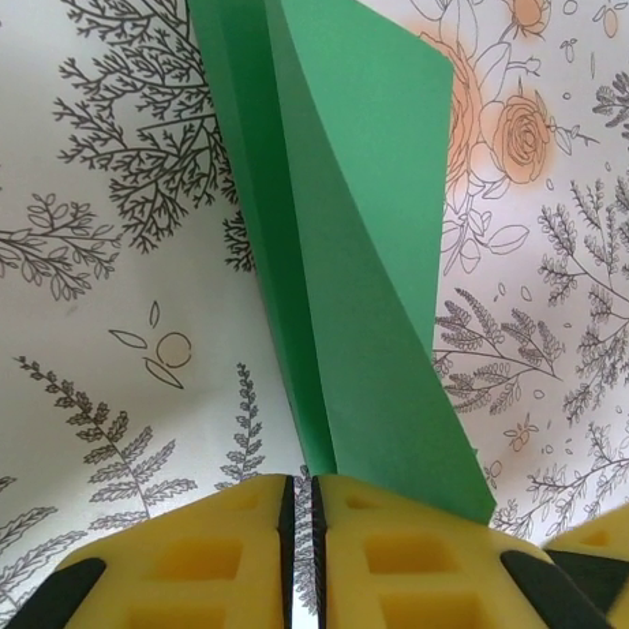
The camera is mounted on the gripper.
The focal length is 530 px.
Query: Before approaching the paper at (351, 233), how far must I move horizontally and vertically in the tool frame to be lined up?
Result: 0.7 cm to the right and 4.6 cm up.
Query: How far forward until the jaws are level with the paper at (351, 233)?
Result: 0.9 cm.
